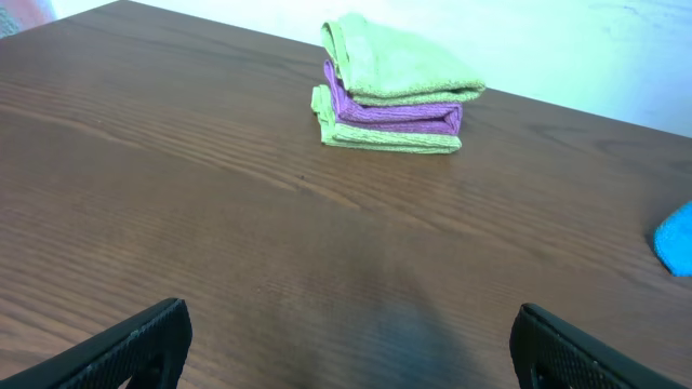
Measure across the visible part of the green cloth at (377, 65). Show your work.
Real size: about 16.4 cm
Opposite edges: (324, 46), (472, 99)
Size in pixels = sqrt((472 - 324)^2 + (99 - 46)^2) = 157 px
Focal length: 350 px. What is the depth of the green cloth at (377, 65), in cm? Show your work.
Depth = focal length * real size / size in pixels = 350 * 16.4 / 157 = 36.6 cm
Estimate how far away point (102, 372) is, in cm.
6.4
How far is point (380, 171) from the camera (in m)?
0.369
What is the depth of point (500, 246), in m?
0.316
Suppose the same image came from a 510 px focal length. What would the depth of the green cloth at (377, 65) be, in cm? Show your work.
Depth = focal length * real size / size in pixels = 510 * 16.4 / 157 = 53.3 cm
